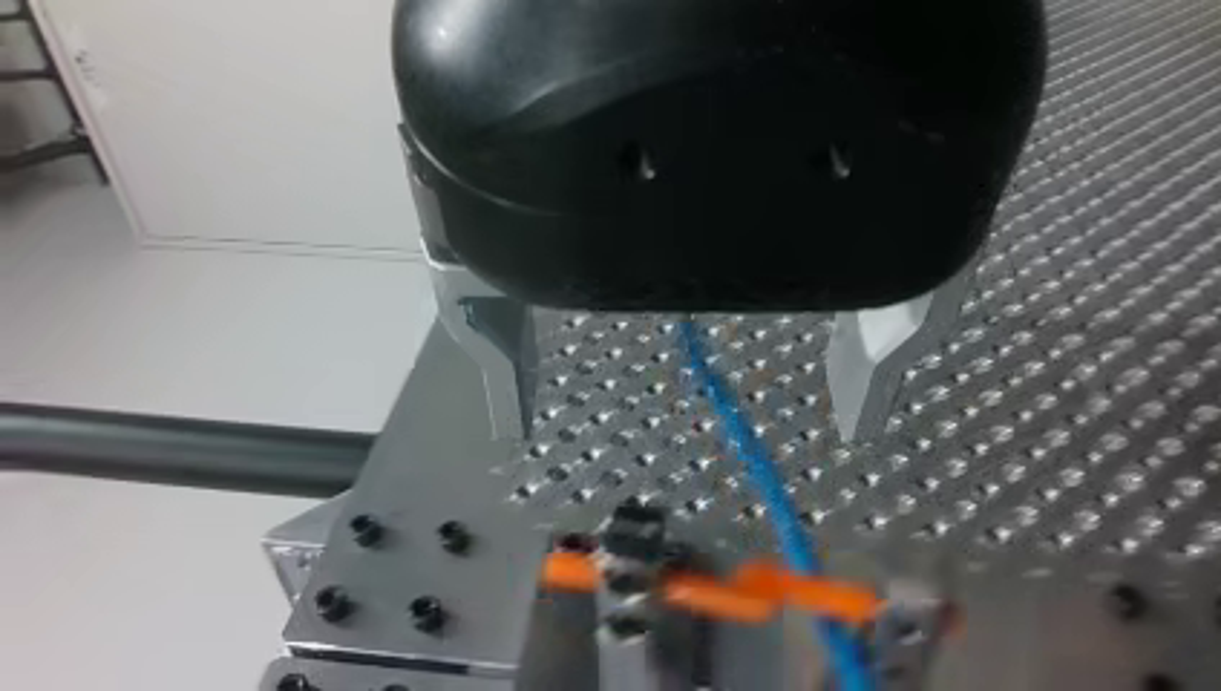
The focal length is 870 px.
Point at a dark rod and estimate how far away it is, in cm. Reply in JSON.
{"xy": [79, 441], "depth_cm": 38.0}
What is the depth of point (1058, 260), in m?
0.42
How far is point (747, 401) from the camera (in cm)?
34.6
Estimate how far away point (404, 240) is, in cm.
163.7
